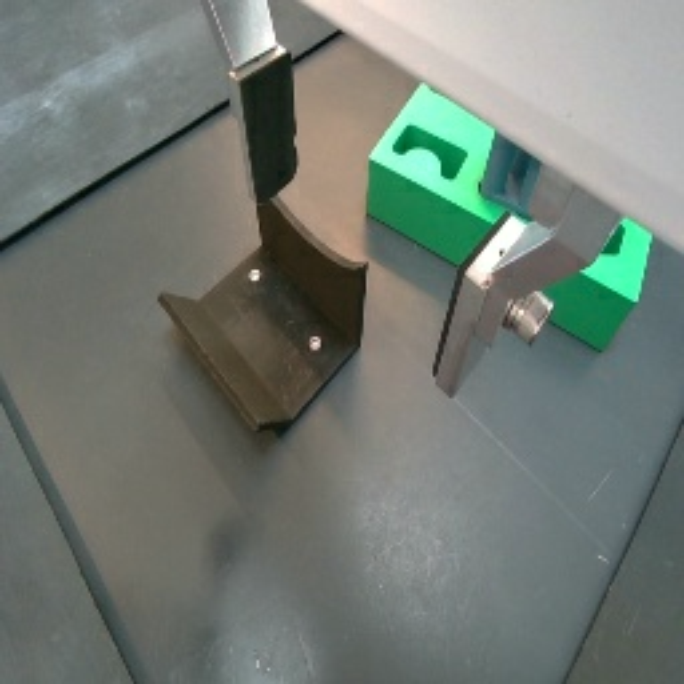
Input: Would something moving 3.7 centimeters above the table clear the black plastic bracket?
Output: No
